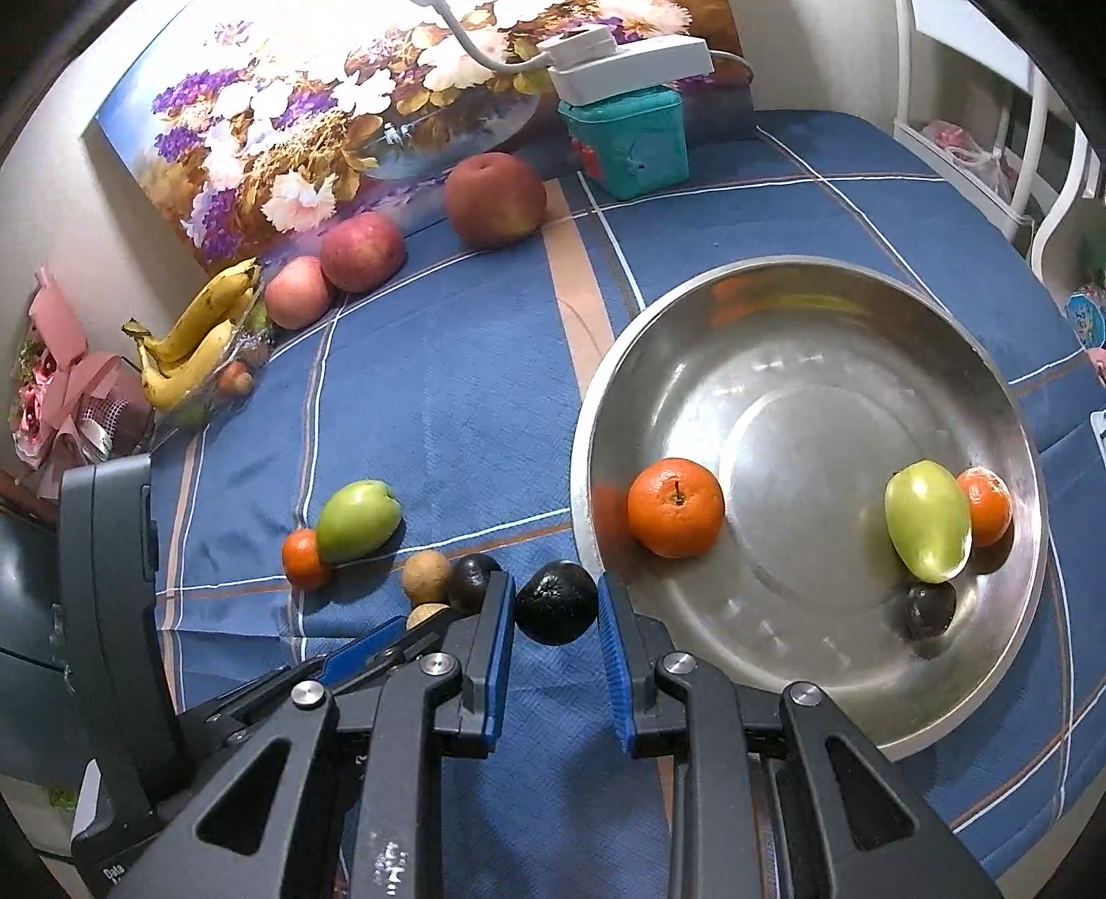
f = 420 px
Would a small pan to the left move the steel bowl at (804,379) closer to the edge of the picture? yes
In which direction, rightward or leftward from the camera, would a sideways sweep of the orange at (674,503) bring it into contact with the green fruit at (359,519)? leftward
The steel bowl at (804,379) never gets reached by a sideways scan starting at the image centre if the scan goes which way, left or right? left
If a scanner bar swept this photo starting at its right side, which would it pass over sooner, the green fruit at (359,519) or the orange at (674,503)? the orange
